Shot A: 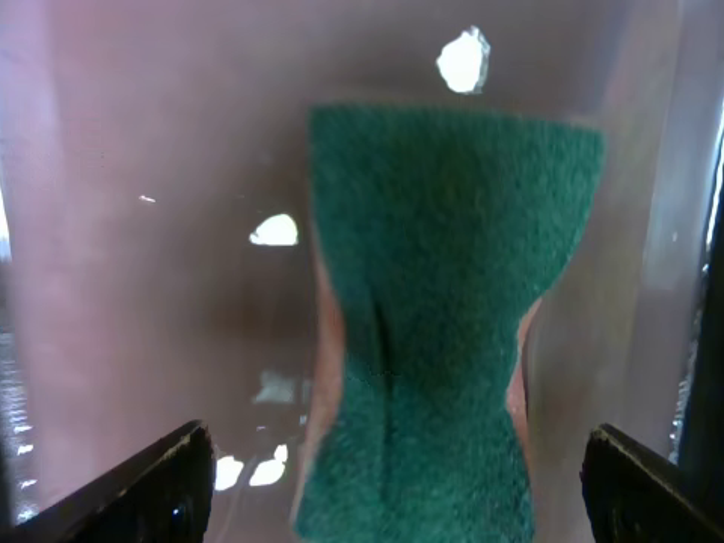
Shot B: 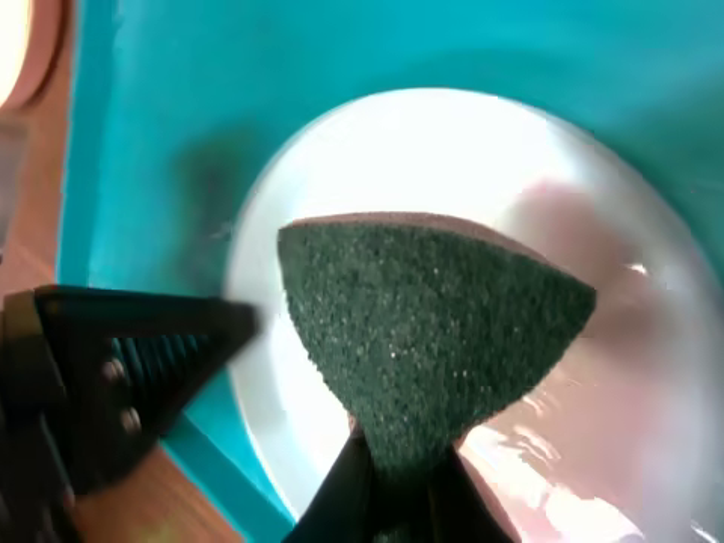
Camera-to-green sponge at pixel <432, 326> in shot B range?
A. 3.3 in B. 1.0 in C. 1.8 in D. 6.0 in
A
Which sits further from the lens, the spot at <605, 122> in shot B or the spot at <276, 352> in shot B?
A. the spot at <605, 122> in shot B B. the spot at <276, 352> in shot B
B
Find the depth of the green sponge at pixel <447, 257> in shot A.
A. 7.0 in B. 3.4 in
B
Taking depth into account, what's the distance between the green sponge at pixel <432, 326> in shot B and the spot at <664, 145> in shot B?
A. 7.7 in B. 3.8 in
B
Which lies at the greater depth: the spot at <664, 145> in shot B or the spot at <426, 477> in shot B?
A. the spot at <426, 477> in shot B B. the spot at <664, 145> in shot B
B
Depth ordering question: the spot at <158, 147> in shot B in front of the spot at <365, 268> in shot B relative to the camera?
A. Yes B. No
B
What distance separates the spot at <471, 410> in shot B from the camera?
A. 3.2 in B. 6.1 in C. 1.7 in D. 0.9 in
A
